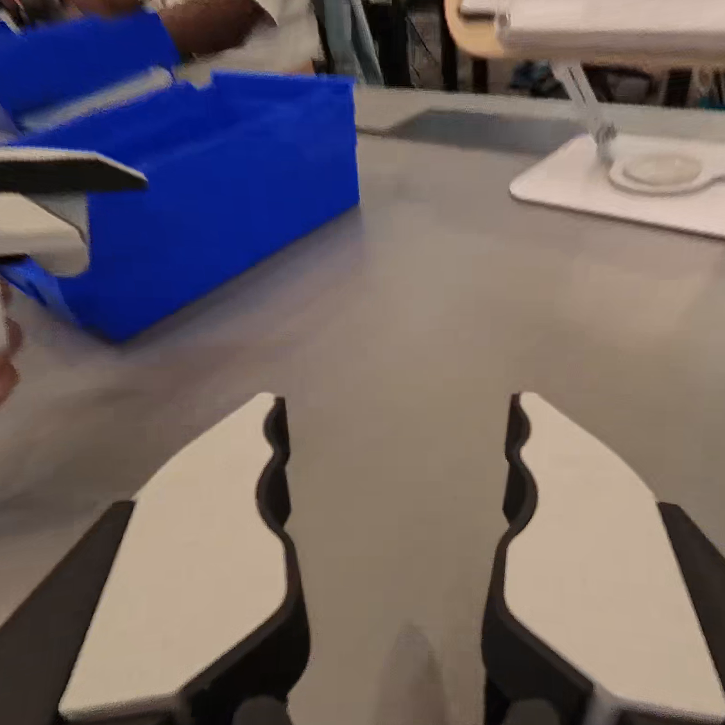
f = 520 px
How far away from the viewer does the point at (303, 708) sit? Roughly is fine. Tell me briefly. Answer: Roughly 7 inches from the viewpoint.
How far away from the viewer does the point at (289, 217) sit? Roughly is fine. Tell me briefly. Answer: Roughly 19 inches from the viewpoint.
How far away from the viewer does the point at (520, 404) sit? Roughly is fine. Tell me briefly. Answer: Roughly 5 inches from the viewpoint.
How far away from the viewer does the point at (672, 146) sit? Roughly is fine. Tell me briefly. Answer: Roughly 20 inches from the viewpoint.
How far away from the viewer does the point at (486, 548) sit? Roughly is fine. Tell me briefly. Answer: Roughly 8 inches from the viewpoint.
How far away from the viewer does the point at (107, 387) sit? Roughly is fine. Tell me briefly. Answer: Roughly 14 inches from the viewpoint.
Distance from the point at (131, 651) to the point at (107, 387)? Roughly is fine. Tell me briefly. Answer: Roughly 13 inches.
More than 1 inch between the camera and the point at (131, 651)? Return a boolean. Answer: True
